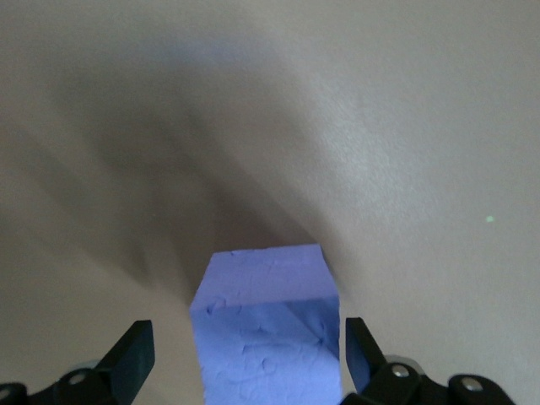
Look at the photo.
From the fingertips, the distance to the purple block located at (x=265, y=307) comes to 42 mm.
